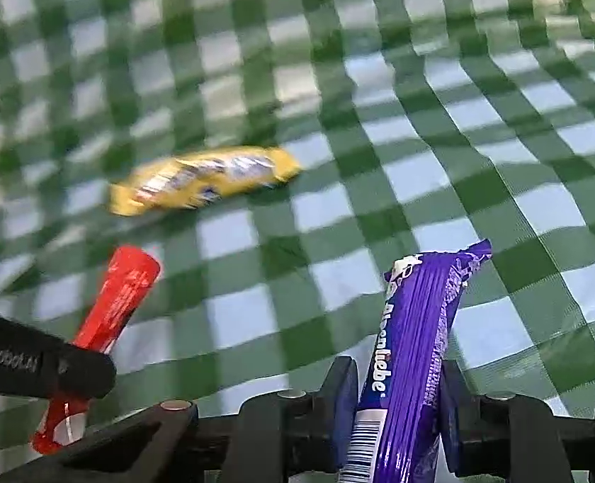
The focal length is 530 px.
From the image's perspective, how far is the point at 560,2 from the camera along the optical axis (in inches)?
15.72

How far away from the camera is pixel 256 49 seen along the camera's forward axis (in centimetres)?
41.5

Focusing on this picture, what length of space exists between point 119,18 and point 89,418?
31.2 cm

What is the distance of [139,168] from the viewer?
0.385 metres

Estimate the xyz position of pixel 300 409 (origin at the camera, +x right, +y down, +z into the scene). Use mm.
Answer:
(0, 32, 100)

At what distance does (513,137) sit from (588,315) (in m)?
0.142

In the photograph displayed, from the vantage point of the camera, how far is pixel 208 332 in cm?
26.5

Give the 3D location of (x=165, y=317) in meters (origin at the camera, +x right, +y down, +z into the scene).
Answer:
(-0.072, 0.040, 0.279)

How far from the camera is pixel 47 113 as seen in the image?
408 millimetres

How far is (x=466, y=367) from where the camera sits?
0.210 metres

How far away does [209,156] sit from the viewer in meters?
0.323

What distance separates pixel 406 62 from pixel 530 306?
246 millimetres

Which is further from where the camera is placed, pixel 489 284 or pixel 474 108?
pixel 474 108

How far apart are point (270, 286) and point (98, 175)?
196 millimetres

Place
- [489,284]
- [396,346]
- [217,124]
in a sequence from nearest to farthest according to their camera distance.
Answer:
1. [396,346]
2. [489,284]
3. [217,124]

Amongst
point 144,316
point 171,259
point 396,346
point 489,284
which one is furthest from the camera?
point 171,259

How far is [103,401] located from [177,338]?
52 mm

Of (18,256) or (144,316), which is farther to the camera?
(18,256)

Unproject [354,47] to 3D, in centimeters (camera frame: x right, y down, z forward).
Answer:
(4.2, -15.8, 41.0)

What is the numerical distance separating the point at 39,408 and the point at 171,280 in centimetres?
10.7

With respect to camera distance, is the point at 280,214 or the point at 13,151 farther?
the point at 13,151

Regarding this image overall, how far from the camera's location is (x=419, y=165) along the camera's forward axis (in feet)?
1.018

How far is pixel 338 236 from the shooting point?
286 millimetres
